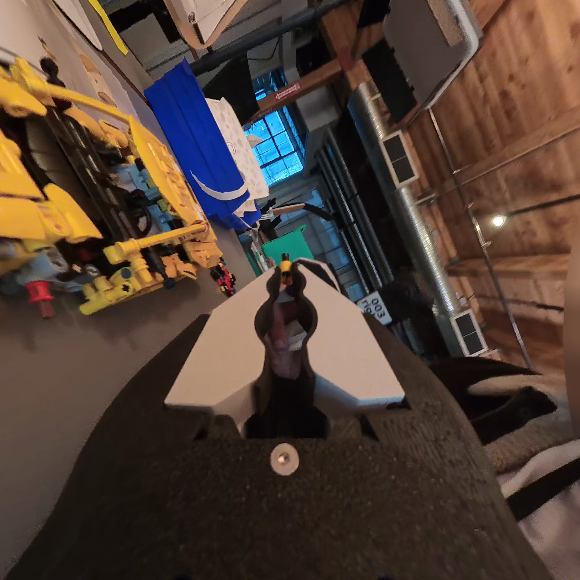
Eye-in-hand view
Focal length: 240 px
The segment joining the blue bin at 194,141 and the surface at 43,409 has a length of 51 centimeters.
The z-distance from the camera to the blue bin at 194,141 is 47 centimeters.
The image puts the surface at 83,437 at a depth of 11 centimeters.
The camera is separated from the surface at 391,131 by 342 centimeters.
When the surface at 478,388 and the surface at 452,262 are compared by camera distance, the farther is the surface at 452,262.
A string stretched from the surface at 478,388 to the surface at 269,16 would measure 590 centimeters.
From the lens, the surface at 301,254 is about 147 centimeters away.
